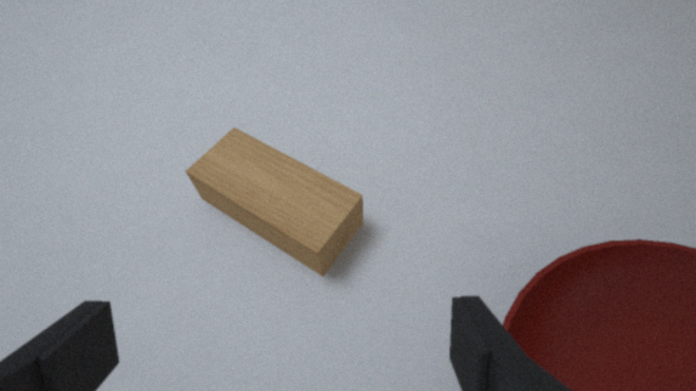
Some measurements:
- teleop check: sideways distance from claw to the block?
A: right: 26 mm B: left: 26 mm
- B: left: 26 mm
- If I want the fingers aimed exactly at the bowl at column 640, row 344, how do I shift them without going forward?
A: right: 176 mm and up: 75 mm B: left: 176 mm and up: 75 mm C: left: 176 mm and down: 75 mm D: right: 176 mm and down: 75 mm
- D: right: 176 mm and down: 75 mm
- How far must the jaws travel forward to reach the level of the block?
A: 92 mm B: 151 mm
- B: 151 mm
- gap between jaw tips and the surface at column 105, row 248?
A: 110 mm B: 227 mm
- B: 227 mm
